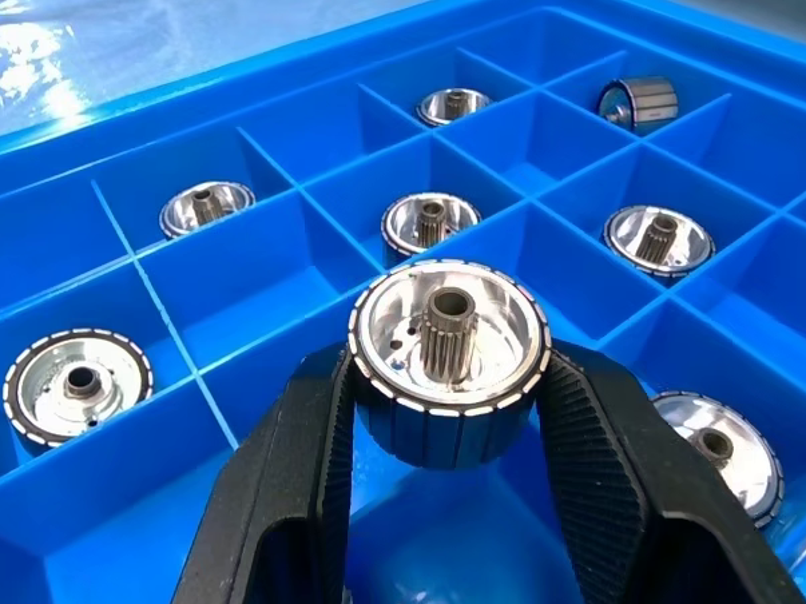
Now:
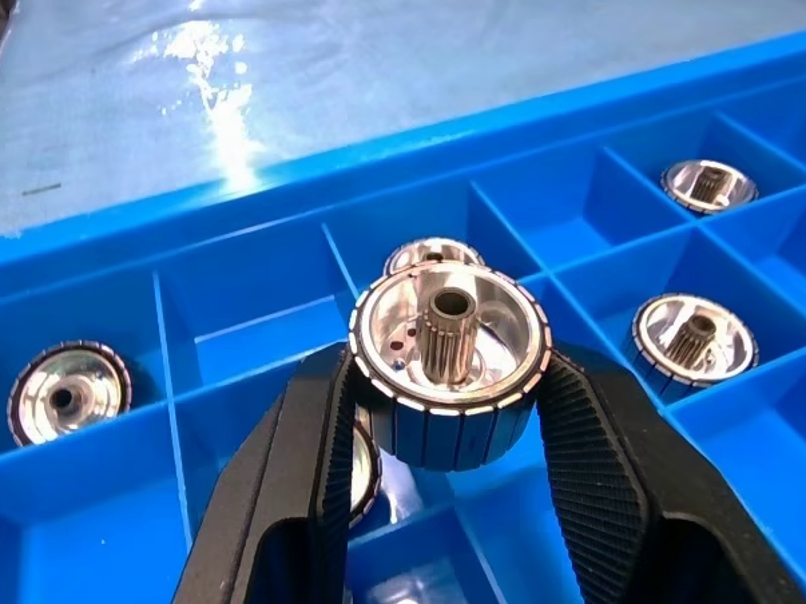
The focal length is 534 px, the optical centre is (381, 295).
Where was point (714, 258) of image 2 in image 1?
[452, 161]
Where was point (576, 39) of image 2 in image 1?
[368, 9]
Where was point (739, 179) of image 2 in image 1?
[479, 98]
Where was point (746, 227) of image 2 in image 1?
[483, 135]
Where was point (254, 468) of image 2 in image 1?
on the gripper
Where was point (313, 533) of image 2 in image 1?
on the gripper
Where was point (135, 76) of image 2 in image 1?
out of view
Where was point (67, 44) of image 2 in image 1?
out of view
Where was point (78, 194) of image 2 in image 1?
out of view
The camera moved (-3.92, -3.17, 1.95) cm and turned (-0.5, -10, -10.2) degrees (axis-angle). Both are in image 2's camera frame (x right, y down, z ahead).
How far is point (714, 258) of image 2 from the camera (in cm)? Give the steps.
Same point in image 1: (452, 161)
Lens distortion: small
Corrected for the turn = (452, 161) rotated by (0.5, 10, 10.2) degrees = (574, 174)
Shift in x = 574 - 714 = -140 px
Pixels from centre = 574 - 381 = 193 px
Depth = (focal length * move right - pixels from centre * move ahead) / shift = (534 * (-3.92) - 193 * 1.95) / (-140) = (-2093.28 - 376.35) / (-140) = -2469.63 / (-140) = 17.6 cm
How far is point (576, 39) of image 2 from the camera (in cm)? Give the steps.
Same point in image 1: (368, 9)
Lens distortion: small
Corrected for the turn = (368, 9) rotated by (0.5, 10, 10.2) degrees = (514, 8)
Shift in x = 514 - 576 = -62 px
Pixels from centre = 514 - 381 = 133 px
Depth = (focal length * move right - pixels from centre * move ahead) / shift = (534 * (-3.92) - 133 * 1.95) / (-62) = (-2093.28 - 259.35) / (-62) = -2352.63 / (-62) = 37.9 cm
